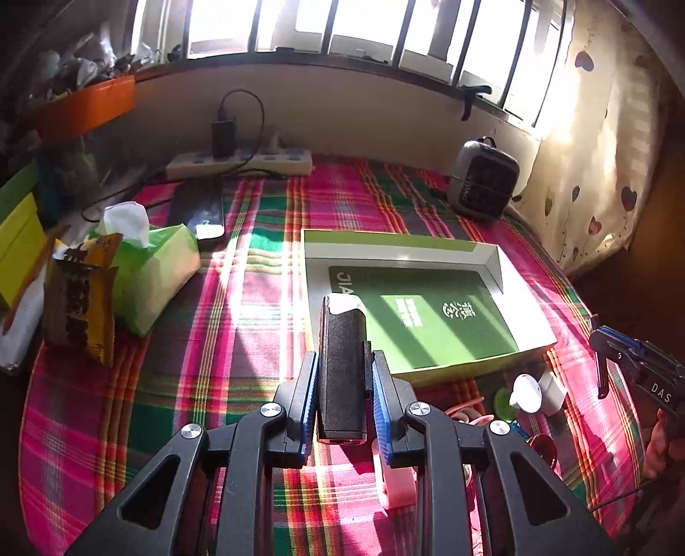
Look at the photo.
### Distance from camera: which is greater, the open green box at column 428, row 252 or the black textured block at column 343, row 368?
Of the open green box at column 428, row 252 and the black textured block at column 343, row 368, the more remote from the camera is the open green box.

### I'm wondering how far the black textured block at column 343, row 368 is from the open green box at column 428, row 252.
The open green box at column 428, row 252 and the black textured block at column 343, row 368 sit about 8 inches from each other.

